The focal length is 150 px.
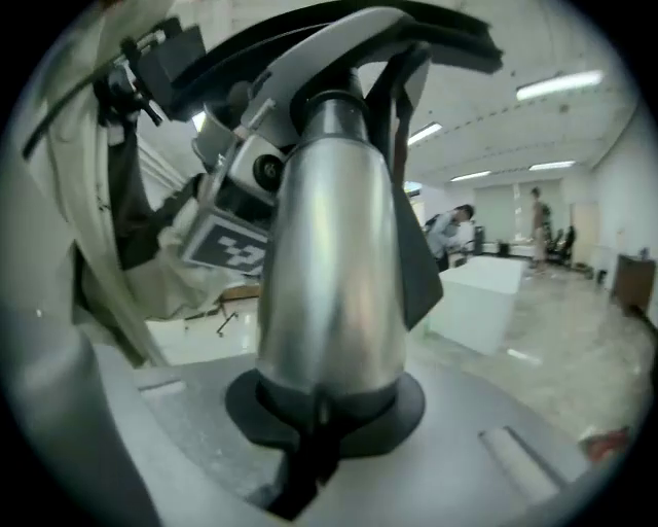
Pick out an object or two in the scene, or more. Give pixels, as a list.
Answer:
- silver wand [330,237]
- nozzle [338,40]

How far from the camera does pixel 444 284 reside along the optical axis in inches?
45.90

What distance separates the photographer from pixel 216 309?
2.54m
